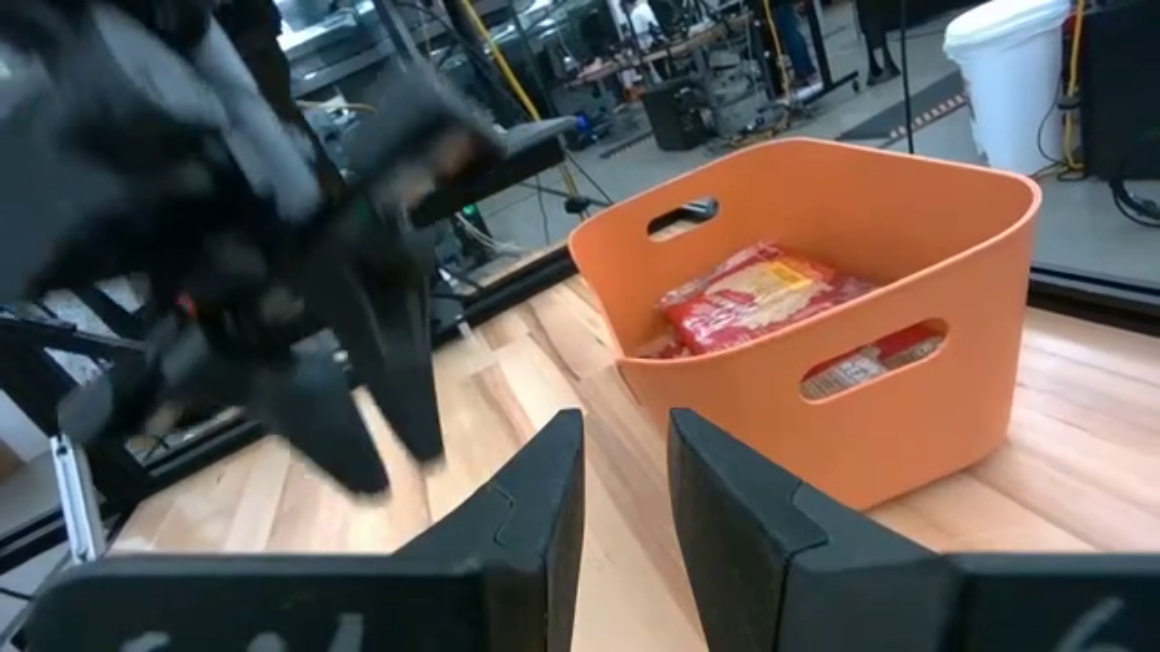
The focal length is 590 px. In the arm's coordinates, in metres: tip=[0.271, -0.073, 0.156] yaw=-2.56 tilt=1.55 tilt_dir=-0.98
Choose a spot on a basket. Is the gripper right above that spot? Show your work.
Basket: pixel (834, 345)
Going straight down, the gripper lands: below the picture
Gap right in the picture ≈ 0.068 m
Gap up in the picture ≈ 0.106 m
Picture right, in the arm's axes = (cos(yaw), sin(yaw)) = (cos(-2.56), sin(-2.56)) = (-0.836, -0.549)
Picture up, in the arm's axes = (-sin(yaw), cos(yaw)) = (0.549, -0.836)
Move = gap right × picture right + gap up × picture up = 0.068 × (-0.836, -0.549) + 0.106 × (0.549, -0.836) = (0.001, -0.126) m
Goal = tip + move = (0.271, -0.073) + (0.001, -0.126) = (0.272, -0.199) m
Length of the move = √(0.001² + (-0.126)²) = 0.126 m
Lined up (within 0.02 m)? 0.126 ≥ 0.02, so no
